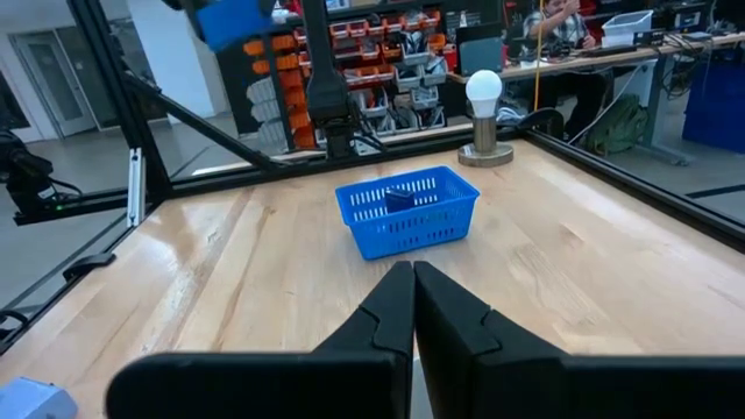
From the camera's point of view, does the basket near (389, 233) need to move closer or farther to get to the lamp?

Farther

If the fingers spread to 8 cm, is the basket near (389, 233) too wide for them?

Yes

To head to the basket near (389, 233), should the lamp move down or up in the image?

Down

